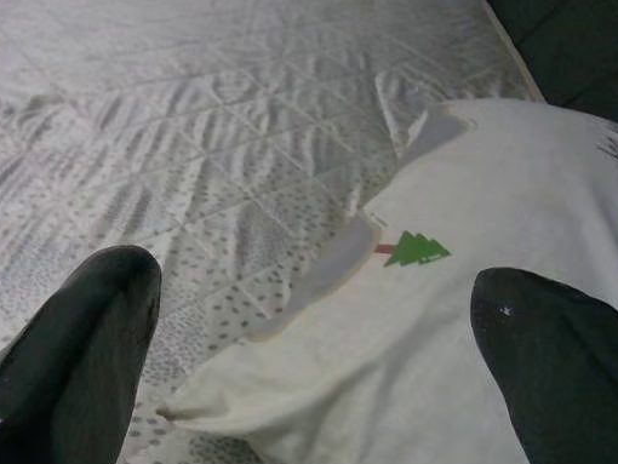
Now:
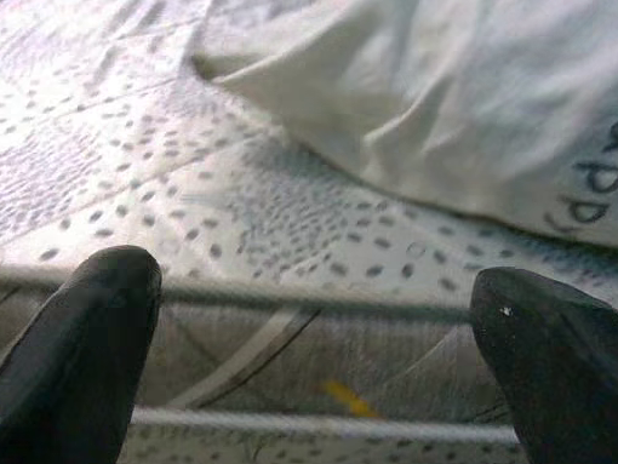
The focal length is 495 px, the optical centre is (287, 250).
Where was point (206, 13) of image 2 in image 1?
[184, 218]
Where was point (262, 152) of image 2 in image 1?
[205, 438]
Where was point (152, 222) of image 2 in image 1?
out of view
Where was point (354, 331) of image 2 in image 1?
out of view
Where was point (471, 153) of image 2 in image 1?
out of view
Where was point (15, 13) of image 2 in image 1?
[16, 203]
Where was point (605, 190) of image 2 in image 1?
out of view
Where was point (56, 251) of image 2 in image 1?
out of view
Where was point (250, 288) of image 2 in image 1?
out of view
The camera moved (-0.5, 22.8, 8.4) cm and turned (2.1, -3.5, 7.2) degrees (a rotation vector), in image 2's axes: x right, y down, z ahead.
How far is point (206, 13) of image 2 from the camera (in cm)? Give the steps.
Same point in image 1: (184, 218)
Lens distortion: small
With the camera's turn undone = (184, 218) rotated by (-2.1, 3.5, -7.2) degrees = (213, 248)
Shift in y = 248 - 13 = 235 px
Pixels from centre = 248 - 250 = -2 px
Depth = (focal length · move down - pixels from centre · move ahead) / shift = (495 · 22.8 - (-2) · 8.4) / 235 = (11286 - (-16.8)) / 235 = 11302.8 / 235 = 48.1 cm
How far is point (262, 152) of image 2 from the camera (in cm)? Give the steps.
Same point in image 1: (205, 438)
Lens distortion: small
With the camera's turn undone = (205, 438) rotated by (-2.1, 3.5, -7.2) degrees = (260, 465)
Shift in y = 465 - 152 = 313 px
Pixels from centre = 465 - 250 = 215 px
Depth = (focal length · move down - pixels from centre · move ahead) / shift = (495 · 22.8 - 215 · 8.4) / 313 = (11286 - 1806) / 313 = 9480 / 313 = 30.3 cm
